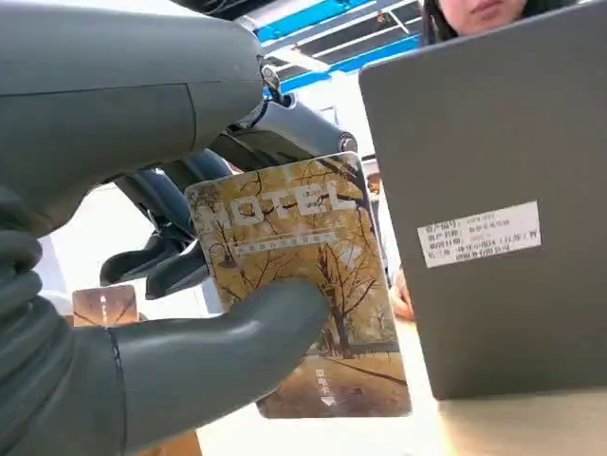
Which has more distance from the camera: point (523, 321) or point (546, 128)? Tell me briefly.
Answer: Point (523, 321), by depth.
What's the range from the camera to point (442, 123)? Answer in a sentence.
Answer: Its depth is about 201 millimetres.
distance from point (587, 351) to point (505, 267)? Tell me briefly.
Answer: About 75 millimetres apart.
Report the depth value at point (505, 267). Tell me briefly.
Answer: Close to 224 millimetres.
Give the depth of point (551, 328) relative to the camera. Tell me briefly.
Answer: About 232 millimetres from the camera.
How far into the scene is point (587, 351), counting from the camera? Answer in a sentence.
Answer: That's 232 millimetres.
